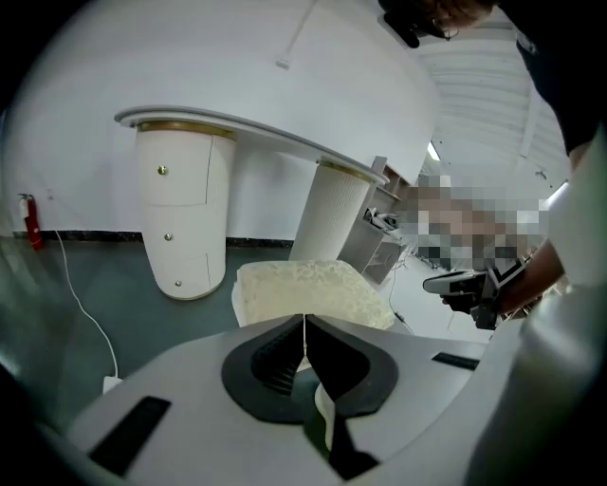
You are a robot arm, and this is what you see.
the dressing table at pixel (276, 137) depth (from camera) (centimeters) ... 35.9
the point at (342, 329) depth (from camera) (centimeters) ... 8.1
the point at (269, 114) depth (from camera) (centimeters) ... 63.4
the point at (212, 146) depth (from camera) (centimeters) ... 34.4
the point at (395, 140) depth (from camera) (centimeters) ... 101.7
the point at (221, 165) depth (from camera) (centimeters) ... 41.4
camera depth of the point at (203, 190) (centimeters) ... 39.4
